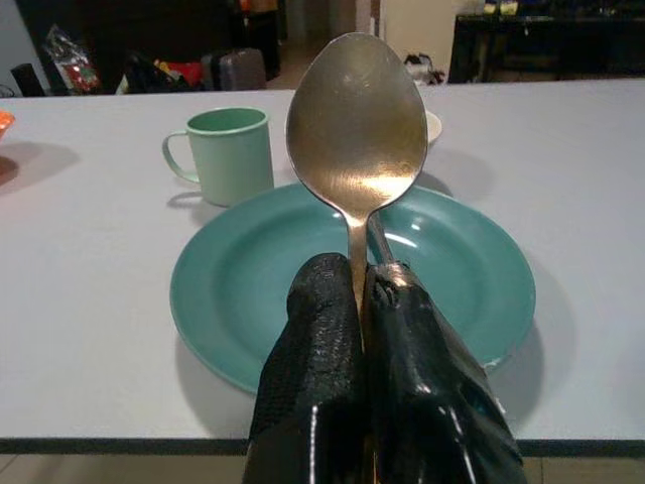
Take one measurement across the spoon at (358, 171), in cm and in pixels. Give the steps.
Actual span ≈ 3.7 cm
Endpoints: (312, 192), (426, 141)
Apparent span = √((426 - 312)² + (192 - 141)²) = 125 px
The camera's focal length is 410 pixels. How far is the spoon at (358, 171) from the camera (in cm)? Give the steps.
Distance from the camera = focal length · actual span / apparent span = 410 · 3.7 / 125 = 12.1 cm
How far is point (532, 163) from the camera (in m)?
0.46
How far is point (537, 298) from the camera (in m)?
0.28
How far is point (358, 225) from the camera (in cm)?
11.7
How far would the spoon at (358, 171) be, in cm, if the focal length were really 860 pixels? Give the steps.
Distance from the camera = focal length · actual span / apparent span = 860 · 3.7 / 125 = 25.5 cm
